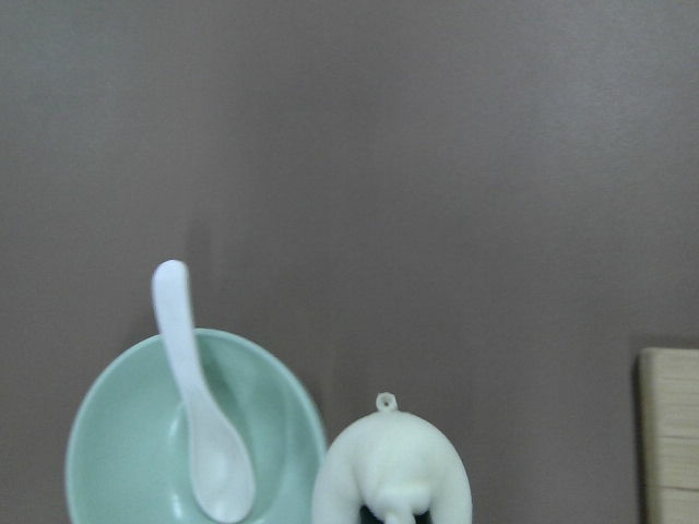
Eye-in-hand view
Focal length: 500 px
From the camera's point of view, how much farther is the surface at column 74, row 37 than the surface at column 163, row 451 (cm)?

8.4 centimetres

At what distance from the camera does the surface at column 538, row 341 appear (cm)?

27.0 centimetres

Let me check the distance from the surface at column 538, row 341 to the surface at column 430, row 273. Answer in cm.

6.8 centimetres

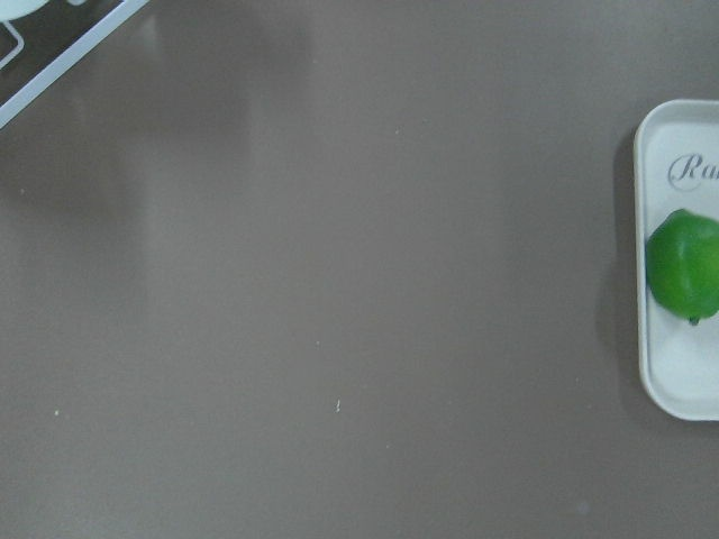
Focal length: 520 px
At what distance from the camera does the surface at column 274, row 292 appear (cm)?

34.0 centimetres

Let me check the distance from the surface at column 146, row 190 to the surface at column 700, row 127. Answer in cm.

39.6 centimetres

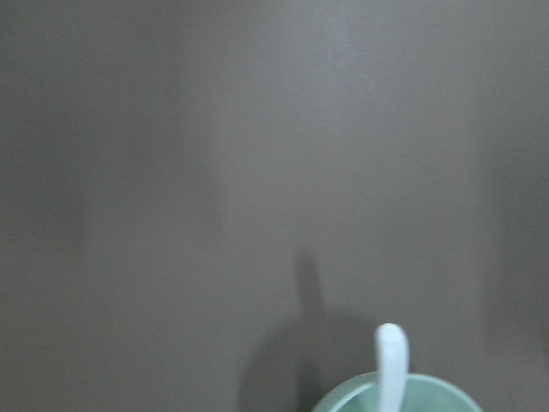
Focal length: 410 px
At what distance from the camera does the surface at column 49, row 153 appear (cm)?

28.8 centimetres

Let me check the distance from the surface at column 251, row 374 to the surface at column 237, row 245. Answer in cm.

9.6 centimetres

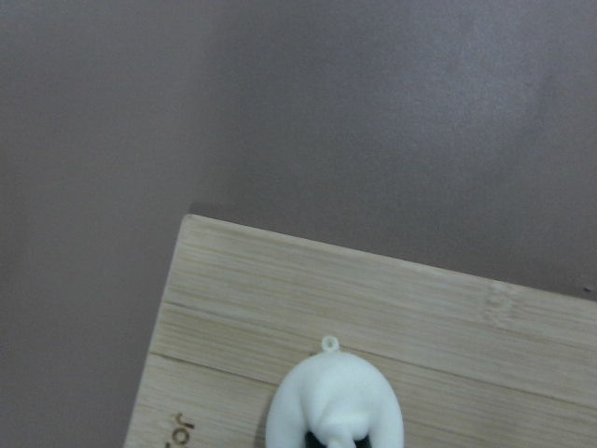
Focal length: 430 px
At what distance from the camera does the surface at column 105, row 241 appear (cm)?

21.7 centimetres

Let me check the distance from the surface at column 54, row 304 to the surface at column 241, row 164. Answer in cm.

11.6 centimetres

